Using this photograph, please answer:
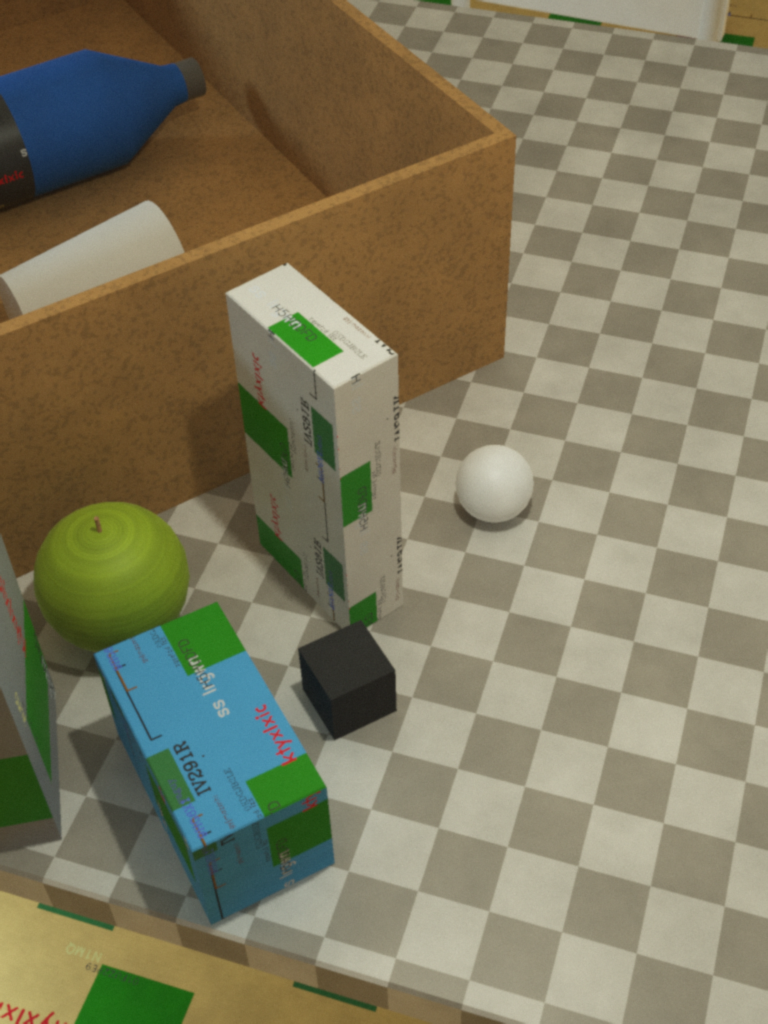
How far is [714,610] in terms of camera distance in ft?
2.540

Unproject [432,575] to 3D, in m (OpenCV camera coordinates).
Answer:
(0.028, 0.037, 0.796)

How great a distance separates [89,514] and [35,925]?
1085 mm

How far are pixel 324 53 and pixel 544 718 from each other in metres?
0.489

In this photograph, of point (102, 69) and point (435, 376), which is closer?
point (435, 376)

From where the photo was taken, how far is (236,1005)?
1.590 meters

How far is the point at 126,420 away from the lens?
0.769 m

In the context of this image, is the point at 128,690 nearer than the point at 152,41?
Yes

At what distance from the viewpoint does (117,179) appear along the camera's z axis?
1.061 m

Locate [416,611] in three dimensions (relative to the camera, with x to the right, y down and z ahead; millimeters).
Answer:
(18, 56, 778)

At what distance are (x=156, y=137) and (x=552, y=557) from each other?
1.707 ft

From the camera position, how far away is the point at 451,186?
790mm

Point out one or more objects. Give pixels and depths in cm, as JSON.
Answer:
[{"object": "ball", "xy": [494, 483], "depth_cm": 78.9}]

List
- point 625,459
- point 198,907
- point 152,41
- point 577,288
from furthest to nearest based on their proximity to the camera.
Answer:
point 152,41 → point 577,288 → point 625,459 → point 198,907

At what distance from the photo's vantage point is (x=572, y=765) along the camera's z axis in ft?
2.328

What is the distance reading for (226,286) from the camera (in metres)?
0.746

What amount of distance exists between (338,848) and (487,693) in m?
0.120

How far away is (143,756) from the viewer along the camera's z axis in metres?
0.640
